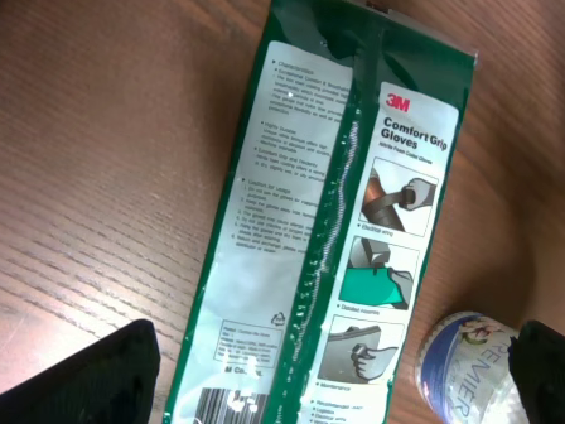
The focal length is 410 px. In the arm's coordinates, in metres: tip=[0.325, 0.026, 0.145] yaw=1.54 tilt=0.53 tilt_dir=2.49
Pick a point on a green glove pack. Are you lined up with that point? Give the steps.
Green glove pack: pixel (310, 284)
Going straight down, the gripper lands at: (251, 249)
Error right in the picture ≈ 0.034 m
Error up in the picture ≈ -0.021 m
Picture right, in the arm's axes = (cos(yaw), sin(yaw)) = (cos(1.54), sin(1.54)) = (0.031, 1.000)
Picture up, in the arm's axes = (-sin(yaw), cos(yaw)) = (-1.000, 0.031)
Move = error right · picture right + error up · picture up = 0.034 · (0.031, 1.000) + (-0.021) · (-1.000, 0.031) = (0.022, 0.033) m
Target = tip + move = (0.325, 0.026) + (0.022, 0.033) = (0.347, 0.059) m
Length of the move = √(0.022² + 0.033²) = 0.040 m
Lined up (within 0.02 m)? 0.040 ≥ 0.02, so no
